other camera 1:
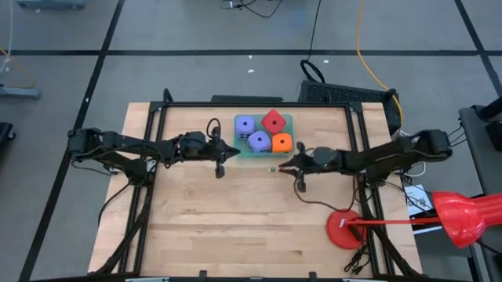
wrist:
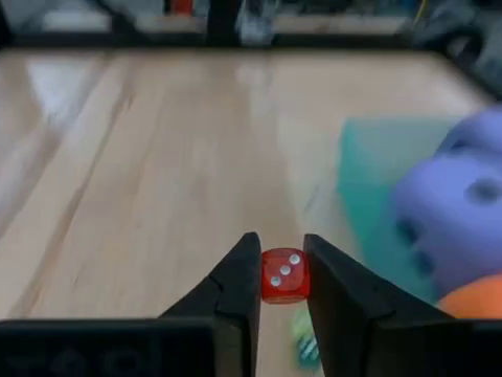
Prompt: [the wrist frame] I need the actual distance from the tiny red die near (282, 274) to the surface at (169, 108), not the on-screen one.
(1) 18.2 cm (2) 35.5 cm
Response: (2) 35.5 cm

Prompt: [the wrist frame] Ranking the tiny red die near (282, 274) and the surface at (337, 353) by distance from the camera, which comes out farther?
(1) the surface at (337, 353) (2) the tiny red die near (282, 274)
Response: (2) the tiny red die near (282, 274)

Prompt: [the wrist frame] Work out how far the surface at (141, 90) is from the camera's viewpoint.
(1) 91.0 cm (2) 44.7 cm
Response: (2) 44.7 cm

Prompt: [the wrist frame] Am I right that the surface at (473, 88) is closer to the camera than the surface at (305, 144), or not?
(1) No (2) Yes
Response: (1) No

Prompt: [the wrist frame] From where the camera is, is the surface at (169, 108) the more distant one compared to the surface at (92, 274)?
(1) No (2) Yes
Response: (2) Yes

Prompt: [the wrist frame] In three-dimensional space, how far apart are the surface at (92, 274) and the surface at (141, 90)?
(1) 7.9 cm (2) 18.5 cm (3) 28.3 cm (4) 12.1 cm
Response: (3) 28.3 cm

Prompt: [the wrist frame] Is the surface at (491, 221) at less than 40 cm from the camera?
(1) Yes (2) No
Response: (1) Yes

